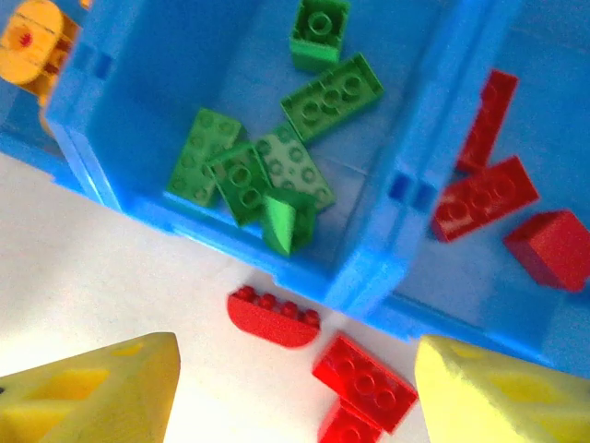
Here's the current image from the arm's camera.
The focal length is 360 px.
Q: To close the sideways distance to the flat red brick at pixel (364, 383), should the arm shift right or left as seen by the wrist camera?
A: right
Q: Scanning the image from left to right, is the curved red brick at pixel (272, 317) passed before the flat red brick at pixel (364, 383)?
A: yes
